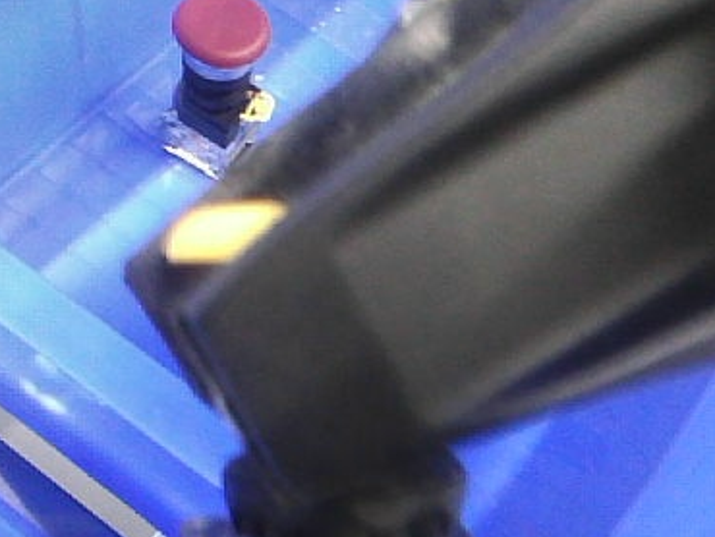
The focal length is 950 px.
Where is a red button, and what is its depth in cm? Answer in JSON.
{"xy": [219, 24], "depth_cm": 34.8}
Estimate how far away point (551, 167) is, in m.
0.10
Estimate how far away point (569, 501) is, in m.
0.39
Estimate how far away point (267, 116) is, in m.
0.41
